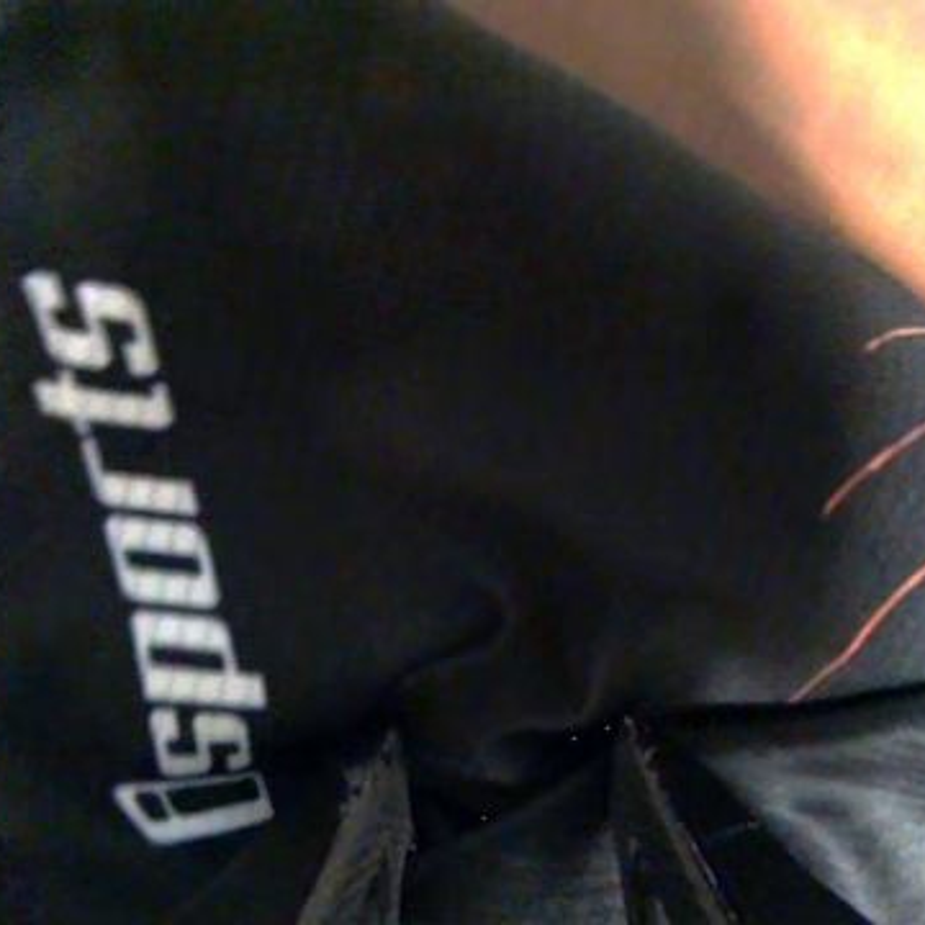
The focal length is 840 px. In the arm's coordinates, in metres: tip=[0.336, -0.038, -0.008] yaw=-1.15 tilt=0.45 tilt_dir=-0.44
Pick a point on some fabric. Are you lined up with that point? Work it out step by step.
Fabric: pixel (309, 440)
Going straight down, the gripper lands at: (496, 759)
Error right in the picture ≈ -0.020 m
Error up in the picture ≈ 0.037 m
Picture right, in the arm's axes = (cos(yaw), sin(yaw)) = (cos(-1.15), sin(-1.15)) = (0.408, -0.913)
Picture up, in the arm's axes = (-sin(yaw), cos(yaw)) = (0.913, 0.408)
Move = error right × picture right + error up × picture up = -0.020 × (0.408, -0.913) + 0.037 × (0.913, 0.408) = (0.026, 0.033) m
Goal = tip + move = (0.336, -0.038) + (0.026, 0.033) = (0.362, -0.005) m
Length of the move = √(0.026² + 0.033²) = 0.042 m
Lined up (within 0.02 m)? 0.042 ≥ 0.02, so no
